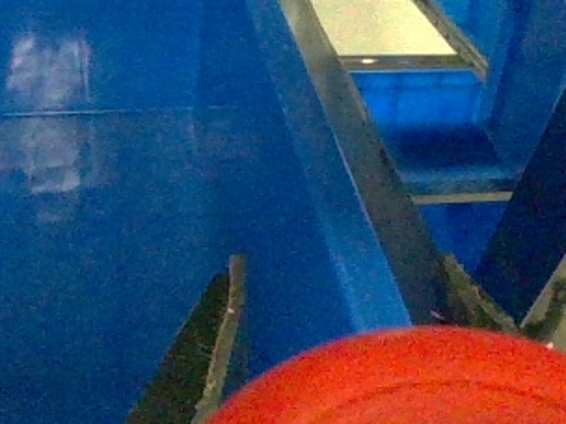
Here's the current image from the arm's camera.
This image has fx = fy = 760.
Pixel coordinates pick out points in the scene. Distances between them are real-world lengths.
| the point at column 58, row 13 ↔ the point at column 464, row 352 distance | 0.501 m |
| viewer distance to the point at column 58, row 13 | 0.525 m |
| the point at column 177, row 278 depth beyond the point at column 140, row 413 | 0.389 m |
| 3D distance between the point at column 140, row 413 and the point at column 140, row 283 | 0.391 m |
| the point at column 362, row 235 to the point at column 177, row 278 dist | 0.235 m |
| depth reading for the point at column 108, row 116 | 0.572 m |
